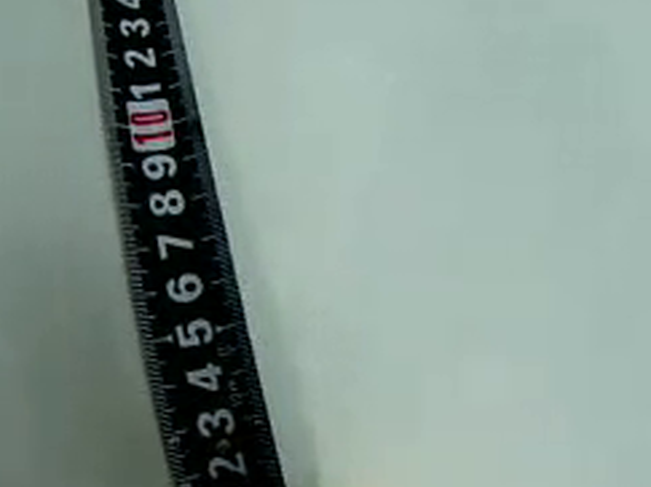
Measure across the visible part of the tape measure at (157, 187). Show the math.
Physical size ≈ 2.2 cm
Edge pixels: (119, 196), (211, 175)
Size in pixels = √((211 − 119)² + (196 − 175)²) = 94 px
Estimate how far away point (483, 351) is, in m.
0.129
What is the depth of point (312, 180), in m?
0.138
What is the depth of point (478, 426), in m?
0.126
